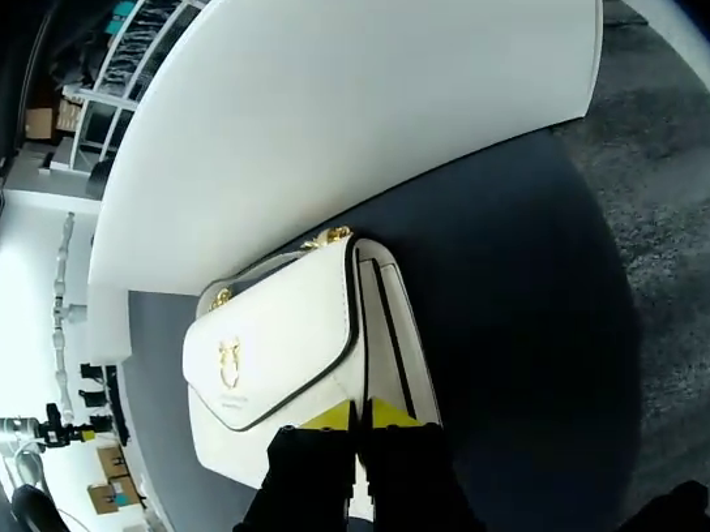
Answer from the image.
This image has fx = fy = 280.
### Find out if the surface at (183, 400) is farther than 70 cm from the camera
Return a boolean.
false

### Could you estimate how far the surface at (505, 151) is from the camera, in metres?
approximately 0.136 m

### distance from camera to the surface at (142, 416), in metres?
approximately 0.513 m

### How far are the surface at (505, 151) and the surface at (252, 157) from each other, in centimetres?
approximately 13.9 cm

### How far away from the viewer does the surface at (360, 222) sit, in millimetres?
approximately 185 mm

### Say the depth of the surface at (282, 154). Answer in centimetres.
approximately 12.7 cm

